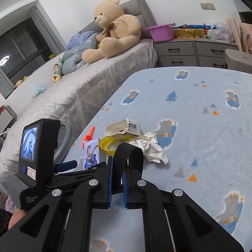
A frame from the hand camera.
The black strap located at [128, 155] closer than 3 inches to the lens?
No
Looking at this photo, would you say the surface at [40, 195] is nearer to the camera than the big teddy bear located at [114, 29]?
Yes
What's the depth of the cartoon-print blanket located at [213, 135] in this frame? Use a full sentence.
The estimated depth of the cartoon-print blanket located at [213, 135] from the camera is 7.9 inches.
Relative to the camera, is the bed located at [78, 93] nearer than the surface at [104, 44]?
Yes
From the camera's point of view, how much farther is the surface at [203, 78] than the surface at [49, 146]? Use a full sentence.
Compared with the surface at [49, 146], the surface at [203, 78] is farther from the lens by 9.0 inches.
